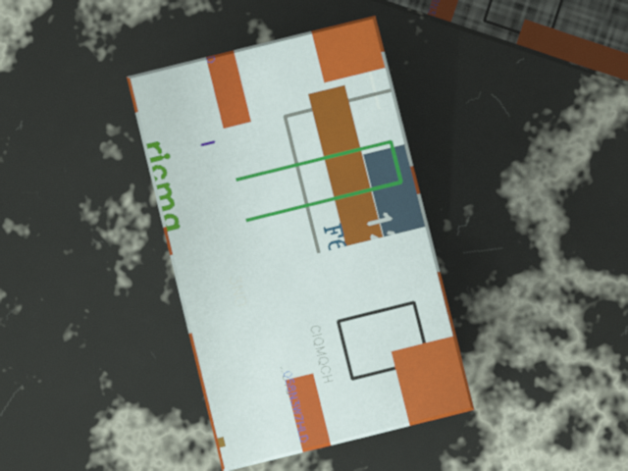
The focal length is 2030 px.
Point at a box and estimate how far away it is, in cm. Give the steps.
Location: (299, 243)
Edge pixels: (250, 46), (348, 440)
Size in the image = √((348 − 250)² + (440 − 46)²) = 406 px
True size ≈ 9.9 cm
Depth = focal length × true size ÷ size in the image = 2030 × 9.9 ÷ 406 = 49.5 cm
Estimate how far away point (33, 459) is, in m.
0.636
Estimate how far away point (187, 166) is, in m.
0.493
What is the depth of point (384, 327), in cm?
49.0
